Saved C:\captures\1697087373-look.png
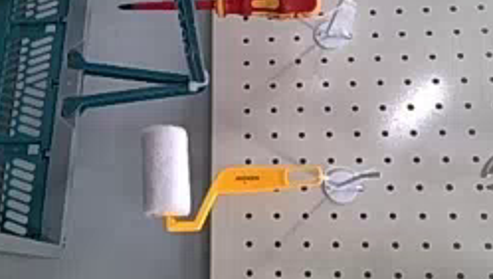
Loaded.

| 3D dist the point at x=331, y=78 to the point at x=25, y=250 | 14.2 in |
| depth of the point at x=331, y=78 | 19.5 in |
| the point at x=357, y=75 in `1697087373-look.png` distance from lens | 19.5 in |
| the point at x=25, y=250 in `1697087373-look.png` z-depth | 10.0 in |
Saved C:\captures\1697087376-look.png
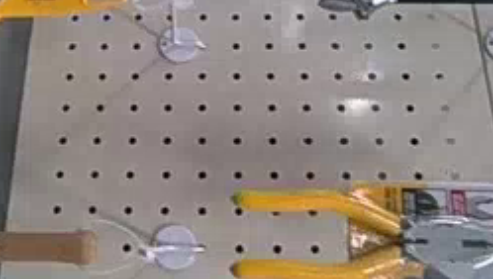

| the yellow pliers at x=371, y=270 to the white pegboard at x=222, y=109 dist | 6.8 in |
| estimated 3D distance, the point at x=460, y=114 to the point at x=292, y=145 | 5.7 in |
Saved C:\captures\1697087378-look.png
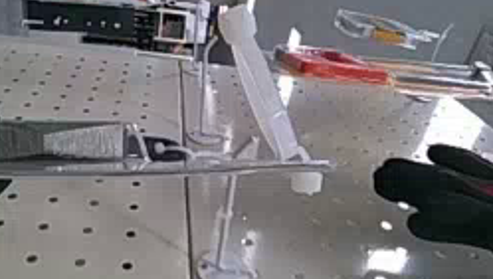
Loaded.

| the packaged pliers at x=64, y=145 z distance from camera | 4.1 in |
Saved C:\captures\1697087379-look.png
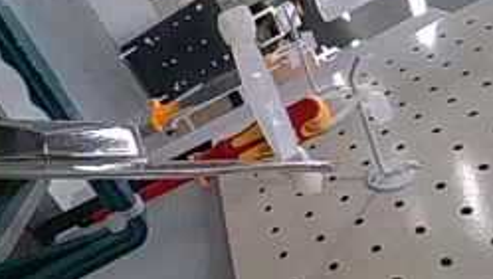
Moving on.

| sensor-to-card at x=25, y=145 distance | 3.8 in |
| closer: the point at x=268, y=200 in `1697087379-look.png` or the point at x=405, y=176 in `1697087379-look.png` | The point at x=405, y=176 in `1697087379-look.png` |
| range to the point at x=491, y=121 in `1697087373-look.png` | 19.0 in |
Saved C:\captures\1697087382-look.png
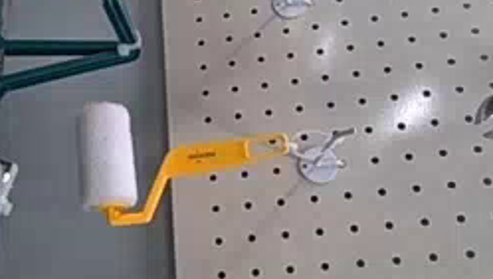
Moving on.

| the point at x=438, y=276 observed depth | 14.3 in |
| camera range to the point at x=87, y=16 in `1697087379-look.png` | 152.5 in |
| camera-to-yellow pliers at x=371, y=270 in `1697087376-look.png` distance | 10.0 in |
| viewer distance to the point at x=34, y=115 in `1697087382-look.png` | 17.9 in |
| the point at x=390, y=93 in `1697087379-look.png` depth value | 16.9 in |
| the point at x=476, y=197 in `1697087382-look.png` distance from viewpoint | 15.2 in |
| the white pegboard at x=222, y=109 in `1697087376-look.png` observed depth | 14.2 in |
